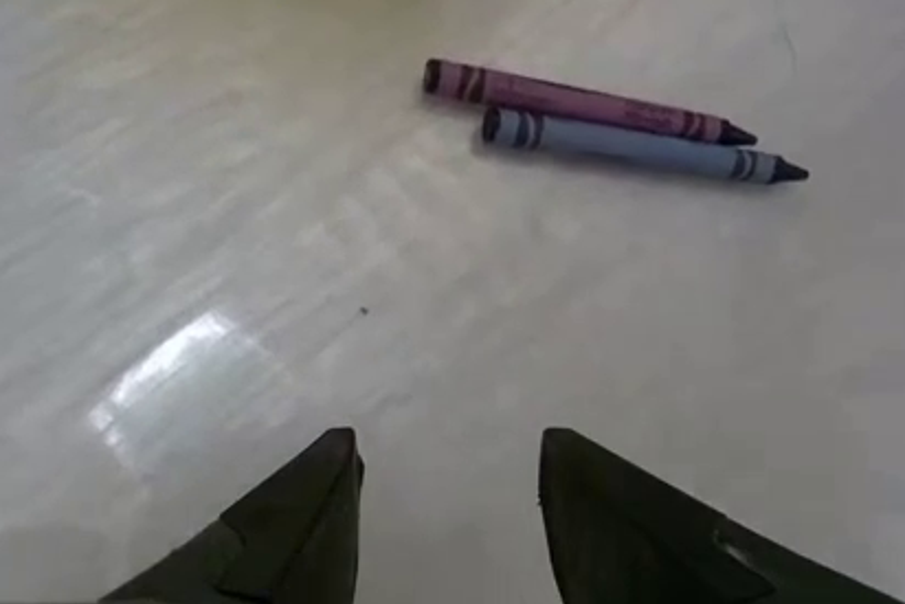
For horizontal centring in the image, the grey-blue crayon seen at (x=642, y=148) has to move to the left.
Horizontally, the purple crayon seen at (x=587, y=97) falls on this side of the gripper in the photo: right
